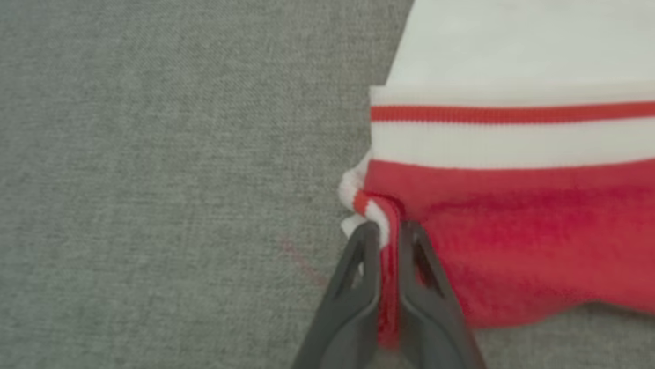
[INFO] nearer item, point column 298, row 119 vs point column 282, row 363: point column 282, row 363
[INFO] nearer to lens (point column 461, row 25 / point column 591, row 261): point column 591, row 261
[INFO] distance from camera to point column 153, row 134: 5.2 inches
